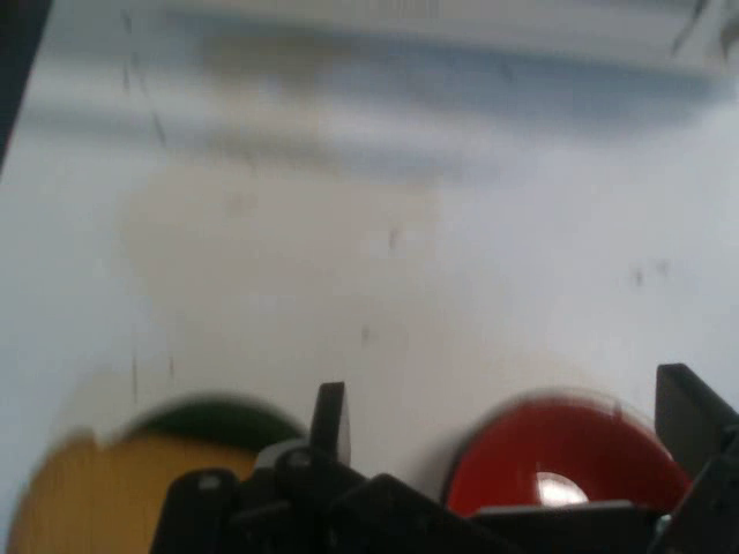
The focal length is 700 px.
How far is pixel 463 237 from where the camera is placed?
484mm

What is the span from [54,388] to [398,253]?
0.768 ft

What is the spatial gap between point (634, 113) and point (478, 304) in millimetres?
196

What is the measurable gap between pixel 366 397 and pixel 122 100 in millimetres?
274

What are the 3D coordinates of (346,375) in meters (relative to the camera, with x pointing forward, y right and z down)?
(0.447, -0.015, 0.064)

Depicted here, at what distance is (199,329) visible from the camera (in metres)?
0.452

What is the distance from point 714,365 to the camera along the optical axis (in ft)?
1.526

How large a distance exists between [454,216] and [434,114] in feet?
0.270

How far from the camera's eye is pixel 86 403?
1.419 feet

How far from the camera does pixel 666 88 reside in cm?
53.5

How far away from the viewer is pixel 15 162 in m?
0.483

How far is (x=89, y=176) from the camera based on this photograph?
1.582ft

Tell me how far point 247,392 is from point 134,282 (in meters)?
0.106

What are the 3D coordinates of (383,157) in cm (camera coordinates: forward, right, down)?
(50.1, 1.0, -8.5)

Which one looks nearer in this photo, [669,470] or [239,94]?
[669,470]

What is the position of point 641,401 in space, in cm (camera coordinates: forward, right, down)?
(45.4, 17.5, 8.1)

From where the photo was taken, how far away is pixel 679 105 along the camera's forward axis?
1.740ft

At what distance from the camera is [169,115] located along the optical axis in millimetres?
501

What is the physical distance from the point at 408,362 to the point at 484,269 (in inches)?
3.34
